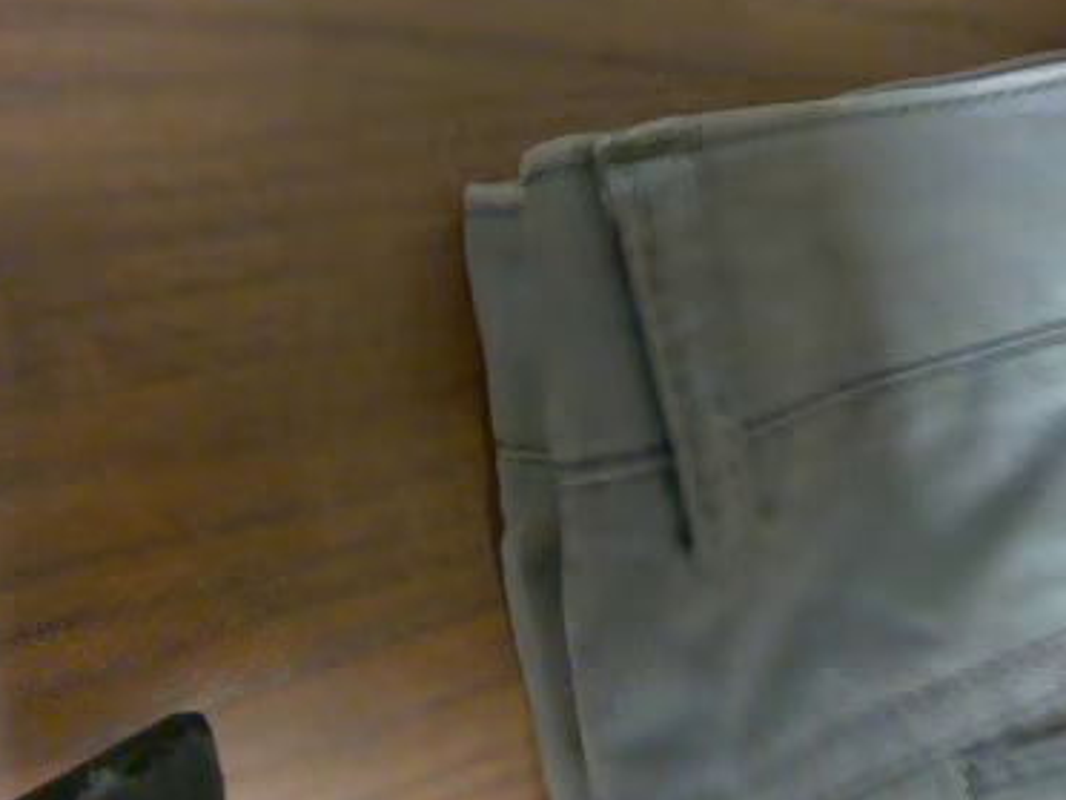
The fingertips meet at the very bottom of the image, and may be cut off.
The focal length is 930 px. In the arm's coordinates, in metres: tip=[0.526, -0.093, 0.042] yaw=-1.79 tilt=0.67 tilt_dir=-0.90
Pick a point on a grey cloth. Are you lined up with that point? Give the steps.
Grey cloth: at (1035, 368)
Where the gripper would land if lowered vertically: (500, 701)
Gap right in the image ≈ 0.080 m
Gap up in the image ≈ 0.053 m
Image right, in the arm's axes = (cos(yaw), sin(yaw)) = (cos(-1.79), sin(-1.79)) = (-0.217, -0.976)
Image up, in the arm's axes = (-sin(yaw), cos(yaw)) = (0.976, -0.217)
Move = gap right * image right + gap up * image up = 0.080 * (-0.217, -0.976) + 0.053 * (0.976, -0.217) = (0.034, -0.090) m
Target = tip + move = (0.526, -0.093) + (0.034, -0.090) = (0.560, -0.183) m
Length of the move = sqrt(0.034^2 + (-0.090)^2) = 0.096 m
Lined up (within 0.02 m)? 0.096 >= 0.02, so no
